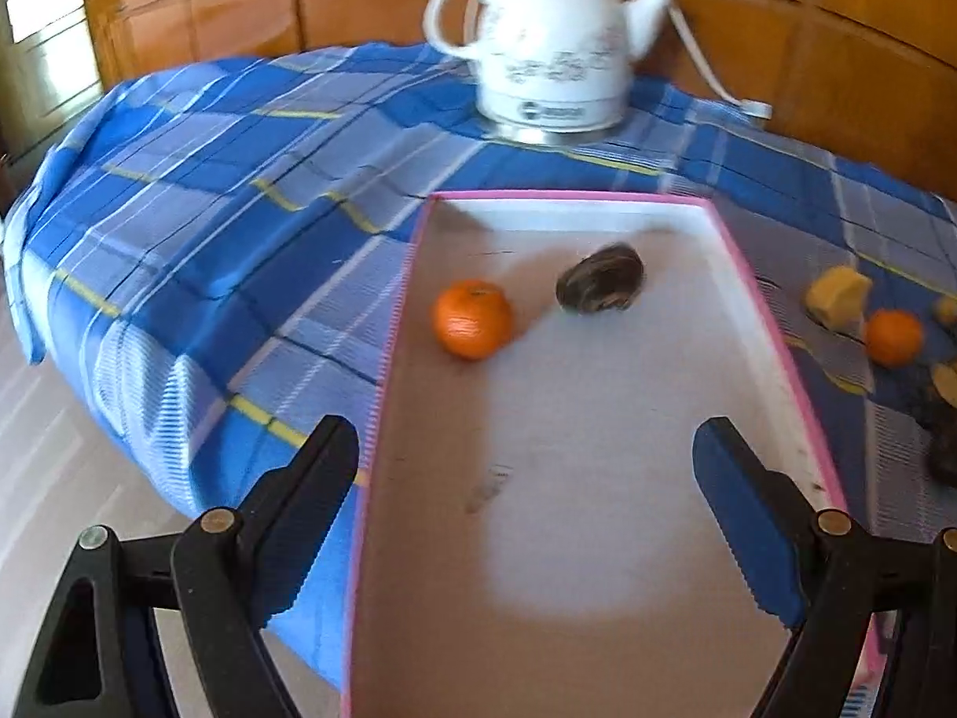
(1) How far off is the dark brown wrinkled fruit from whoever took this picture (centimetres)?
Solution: 25.0 cm
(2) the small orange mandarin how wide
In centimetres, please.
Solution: 3.9 cm
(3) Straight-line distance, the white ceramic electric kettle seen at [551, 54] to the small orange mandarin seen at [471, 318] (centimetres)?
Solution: 26.3 cm
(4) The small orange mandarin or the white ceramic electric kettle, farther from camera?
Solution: the white ceramic electric kettle
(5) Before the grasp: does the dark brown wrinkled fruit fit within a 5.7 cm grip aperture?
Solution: yep
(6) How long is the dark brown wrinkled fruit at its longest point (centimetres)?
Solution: 5.0 cm
